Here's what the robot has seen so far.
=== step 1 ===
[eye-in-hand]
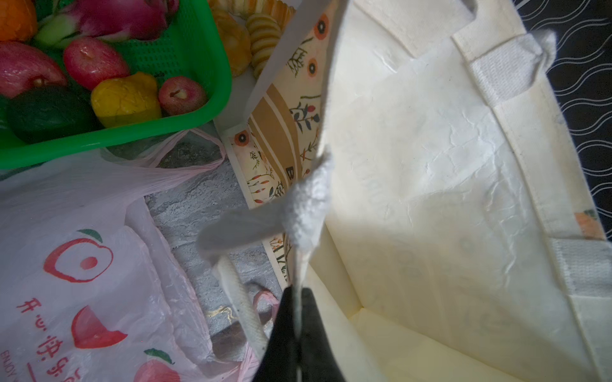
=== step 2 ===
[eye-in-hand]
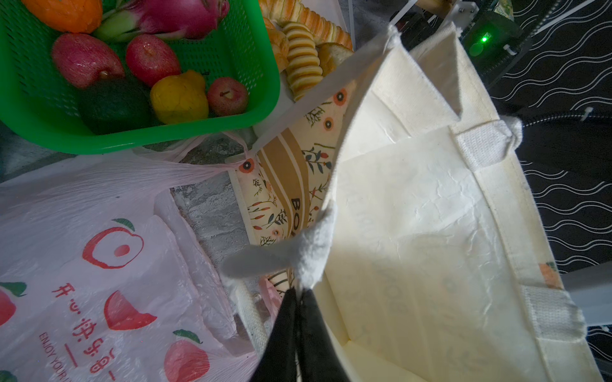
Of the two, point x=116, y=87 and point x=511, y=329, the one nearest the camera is point x=511, y=329.
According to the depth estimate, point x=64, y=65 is 9.1 inches from the camera.
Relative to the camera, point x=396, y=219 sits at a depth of 10.2 inches.
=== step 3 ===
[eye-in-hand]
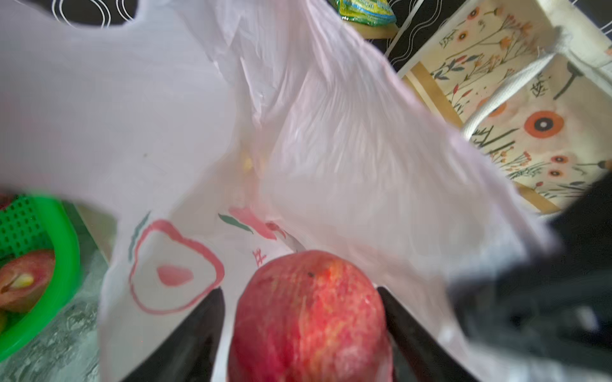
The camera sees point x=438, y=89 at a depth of 12.6 inches.
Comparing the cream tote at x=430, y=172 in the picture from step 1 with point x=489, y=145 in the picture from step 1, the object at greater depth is the cream tote at x=430, y=172 in the picture from step 1.
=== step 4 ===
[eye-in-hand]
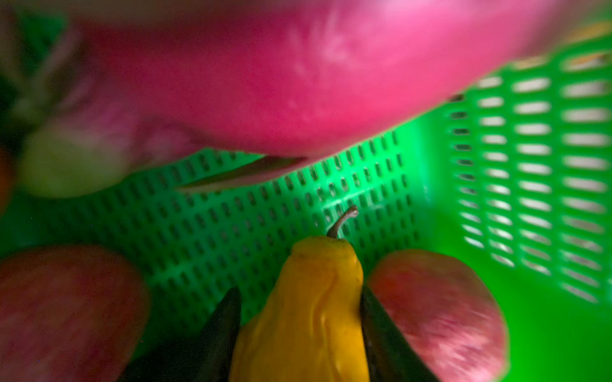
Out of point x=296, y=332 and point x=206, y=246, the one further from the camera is point x=206, y=246.
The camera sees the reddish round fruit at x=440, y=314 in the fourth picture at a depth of 3.8 inches.
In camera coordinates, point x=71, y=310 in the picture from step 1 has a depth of 9.6 inches.
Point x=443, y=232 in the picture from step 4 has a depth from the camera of 5.4 inches.
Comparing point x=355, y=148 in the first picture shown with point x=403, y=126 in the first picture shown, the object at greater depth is point x=355, y=148 in the first picture shown.
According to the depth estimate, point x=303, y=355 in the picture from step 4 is 2.6 inches from the camera.
